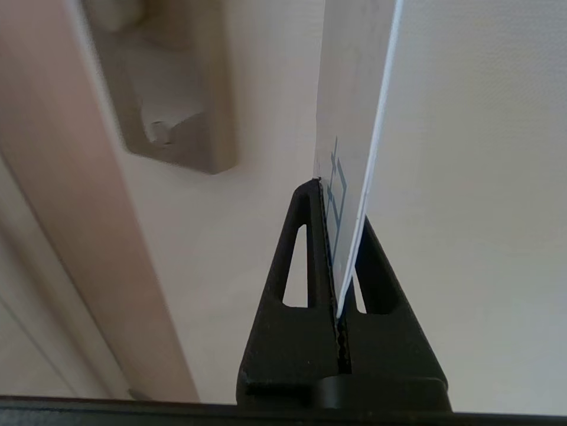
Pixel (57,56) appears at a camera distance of 34.7 cm.
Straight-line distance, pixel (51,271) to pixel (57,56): 42.6 cm.
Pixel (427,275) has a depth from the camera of 16.8 cm.
